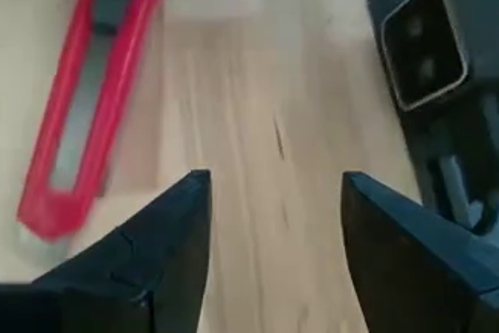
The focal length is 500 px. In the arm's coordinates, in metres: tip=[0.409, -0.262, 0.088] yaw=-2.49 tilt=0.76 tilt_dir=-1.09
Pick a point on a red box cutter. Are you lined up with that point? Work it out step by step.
Red box cutter: at (90, 74)
Where the gripper would land, going straight down: (220, 249)
Offset right in the picture ≈ -0.056 m
Offset up in the picture ≈ 0.067 m
Picture right, in the arm's axes = (cos(yaw), sin(yaw)) = (cos(-2.49), sin(-2.49)) = (-0.795, -0.606)
Picture up, in the arm's axes = (-sin(yaw), cos(yaw)) = (0.606, -0.795)
Move = offset right * picture right + offset up * picture up = -0.056 * (-0.795, -0.606) + 0.067 * (0.606, -0.795) = (0.085, -0.019) m
Target = tip + move = (0.409, -0.262) + (0.085, -0.019) = (0.494, -0.281) m
Length of the move = sqrt(0.085^2 + (-0.019)^2) = 0.087 m
Lined up (within 0.02 m)? 0.087 >= 0.02, so no
